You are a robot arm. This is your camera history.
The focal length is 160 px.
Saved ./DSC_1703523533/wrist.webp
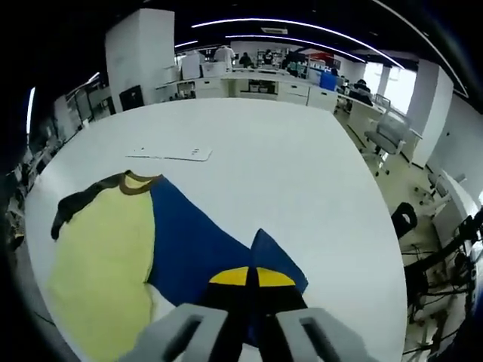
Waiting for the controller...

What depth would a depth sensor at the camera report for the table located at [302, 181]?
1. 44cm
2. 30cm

2

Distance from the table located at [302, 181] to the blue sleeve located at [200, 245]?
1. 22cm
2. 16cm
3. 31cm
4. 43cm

1

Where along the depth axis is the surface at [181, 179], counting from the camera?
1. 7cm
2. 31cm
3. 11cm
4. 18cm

2

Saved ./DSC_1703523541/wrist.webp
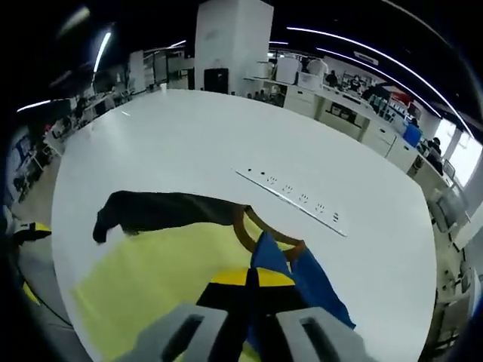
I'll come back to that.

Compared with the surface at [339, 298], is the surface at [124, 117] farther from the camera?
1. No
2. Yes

2

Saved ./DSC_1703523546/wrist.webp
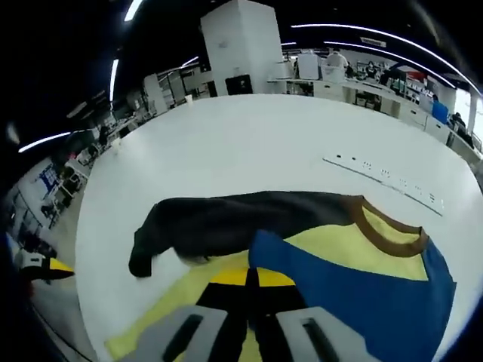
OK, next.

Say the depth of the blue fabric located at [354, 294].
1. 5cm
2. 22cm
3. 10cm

3

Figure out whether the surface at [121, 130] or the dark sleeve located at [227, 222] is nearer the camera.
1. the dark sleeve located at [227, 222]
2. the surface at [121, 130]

1

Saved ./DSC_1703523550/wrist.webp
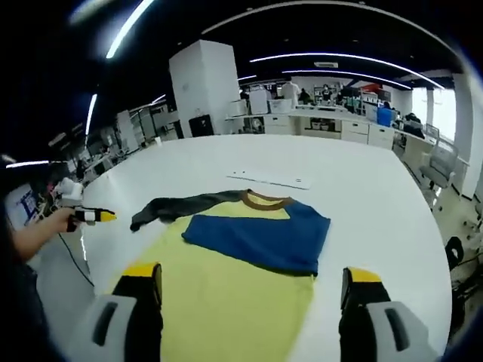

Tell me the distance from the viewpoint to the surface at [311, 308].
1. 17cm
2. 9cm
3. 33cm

1

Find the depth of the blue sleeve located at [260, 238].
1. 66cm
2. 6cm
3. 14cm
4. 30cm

4

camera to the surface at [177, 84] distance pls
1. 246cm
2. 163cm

1

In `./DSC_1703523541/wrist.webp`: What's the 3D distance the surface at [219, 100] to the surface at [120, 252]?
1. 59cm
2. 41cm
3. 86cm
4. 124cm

3

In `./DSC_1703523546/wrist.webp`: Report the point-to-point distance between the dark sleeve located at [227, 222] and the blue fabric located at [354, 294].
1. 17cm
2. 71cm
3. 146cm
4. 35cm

1

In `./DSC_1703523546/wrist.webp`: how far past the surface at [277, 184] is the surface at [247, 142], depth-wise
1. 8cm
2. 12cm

2

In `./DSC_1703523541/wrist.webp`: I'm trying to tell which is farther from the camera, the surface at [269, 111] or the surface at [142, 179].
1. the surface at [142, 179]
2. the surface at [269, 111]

2

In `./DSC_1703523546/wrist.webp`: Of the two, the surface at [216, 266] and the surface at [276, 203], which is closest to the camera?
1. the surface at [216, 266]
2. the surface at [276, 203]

1

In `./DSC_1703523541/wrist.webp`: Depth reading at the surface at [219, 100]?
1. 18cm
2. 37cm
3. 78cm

3

